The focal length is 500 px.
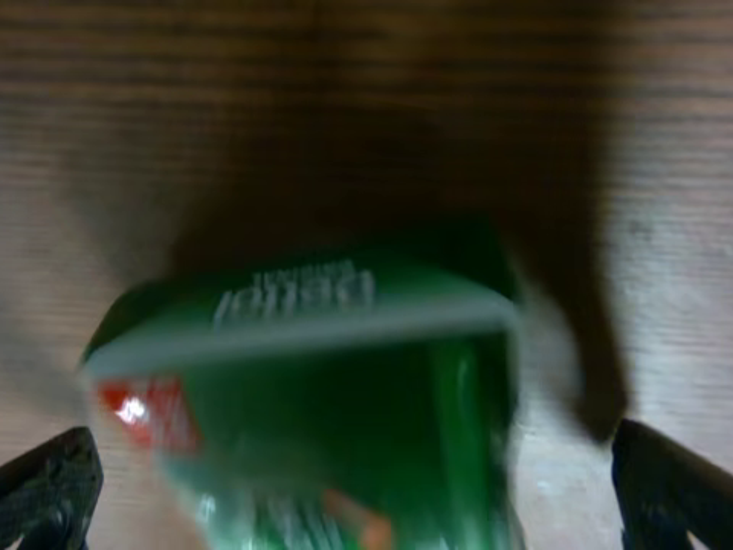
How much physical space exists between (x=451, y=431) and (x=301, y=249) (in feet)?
0.115

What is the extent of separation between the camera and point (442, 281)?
0.202 feet

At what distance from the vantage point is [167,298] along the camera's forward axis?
0.071 meters

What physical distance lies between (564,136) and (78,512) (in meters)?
0.101

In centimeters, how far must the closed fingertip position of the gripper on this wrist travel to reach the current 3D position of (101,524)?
6.8

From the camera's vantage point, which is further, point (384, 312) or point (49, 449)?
point (49, 449)

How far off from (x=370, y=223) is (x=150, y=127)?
0.034 metres

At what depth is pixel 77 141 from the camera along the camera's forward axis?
0.221ft

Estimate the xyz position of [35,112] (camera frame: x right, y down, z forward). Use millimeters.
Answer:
(-46, -22, 65)

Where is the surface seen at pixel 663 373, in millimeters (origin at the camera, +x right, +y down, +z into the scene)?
(53, 18, 92)

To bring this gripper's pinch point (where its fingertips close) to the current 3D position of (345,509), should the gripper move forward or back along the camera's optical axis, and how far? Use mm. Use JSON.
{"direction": "back", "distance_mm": 31}

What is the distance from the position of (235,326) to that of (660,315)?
69 millimetres

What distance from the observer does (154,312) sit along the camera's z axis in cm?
6.6

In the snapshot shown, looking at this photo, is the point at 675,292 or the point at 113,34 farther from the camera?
the point at 675,292

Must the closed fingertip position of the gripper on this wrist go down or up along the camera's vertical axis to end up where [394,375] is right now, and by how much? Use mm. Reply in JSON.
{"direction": "up", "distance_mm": 23}

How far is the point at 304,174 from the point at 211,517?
0.159 feet

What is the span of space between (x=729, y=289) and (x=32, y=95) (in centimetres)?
10.8

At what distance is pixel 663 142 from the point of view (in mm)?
70

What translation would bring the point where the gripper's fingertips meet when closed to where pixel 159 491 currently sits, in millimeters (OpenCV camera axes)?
(-41, 14, 14)

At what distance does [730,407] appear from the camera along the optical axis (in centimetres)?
9.7

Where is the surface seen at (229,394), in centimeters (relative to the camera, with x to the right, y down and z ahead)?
(-1.6, 1.4, 5.9)

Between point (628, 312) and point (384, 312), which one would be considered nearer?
point (384, 312)

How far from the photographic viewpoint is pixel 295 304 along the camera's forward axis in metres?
0.062

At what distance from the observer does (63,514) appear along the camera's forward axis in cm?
8.1

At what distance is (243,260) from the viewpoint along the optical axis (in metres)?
0.078
